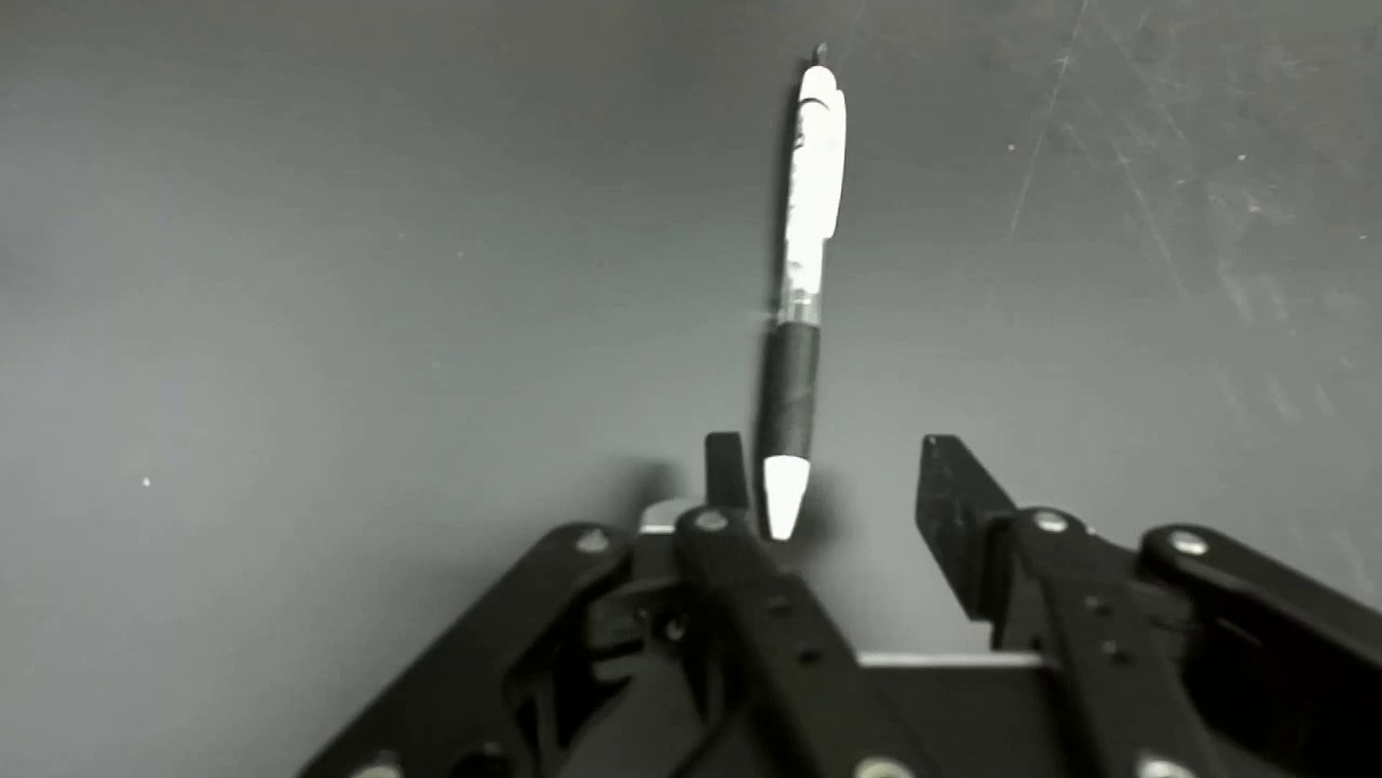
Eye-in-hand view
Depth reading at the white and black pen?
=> 21.7 centimeters.
